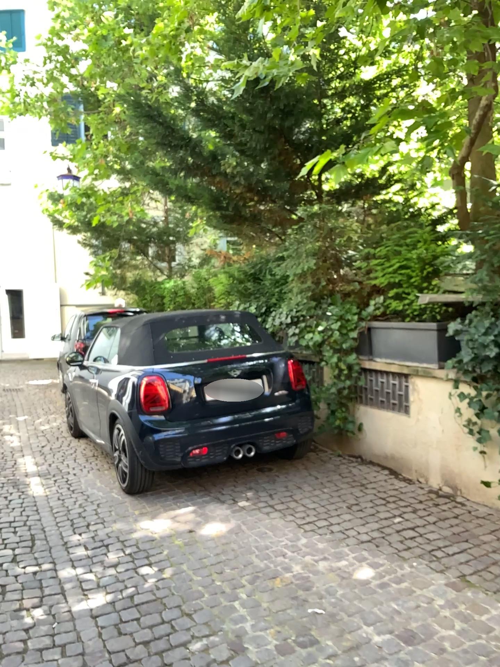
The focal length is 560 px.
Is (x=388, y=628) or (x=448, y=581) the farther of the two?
(x=448, y=581)

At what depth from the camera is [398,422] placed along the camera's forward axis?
4586 millimetres

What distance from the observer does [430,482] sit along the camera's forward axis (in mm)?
4301

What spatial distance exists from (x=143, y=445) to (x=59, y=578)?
1.28m

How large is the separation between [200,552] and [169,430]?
109 centimetres

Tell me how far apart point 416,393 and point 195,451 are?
5.85 feet

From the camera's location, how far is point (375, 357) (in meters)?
4.78

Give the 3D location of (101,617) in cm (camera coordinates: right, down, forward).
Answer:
(-71, 136, 266)

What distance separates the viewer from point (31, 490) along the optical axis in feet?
15.1

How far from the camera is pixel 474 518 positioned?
11.9 feet

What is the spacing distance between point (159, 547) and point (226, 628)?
100cm

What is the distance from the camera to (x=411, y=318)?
4.51m

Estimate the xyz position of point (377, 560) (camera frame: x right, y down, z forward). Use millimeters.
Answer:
(699, 1262, 3090)

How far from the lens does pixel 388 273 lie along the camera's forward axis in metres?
4.66

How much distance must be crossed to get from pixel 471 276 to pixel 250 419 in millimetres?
2051

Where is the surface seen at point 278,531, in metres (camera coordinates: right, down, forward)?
(0.17, 1.26, 3.53)

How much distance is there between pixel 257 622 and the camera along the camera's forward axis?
8.33 feet

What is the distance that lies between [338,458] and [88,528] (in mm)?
2250

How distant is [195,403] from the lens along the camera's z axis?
4254 millimetres
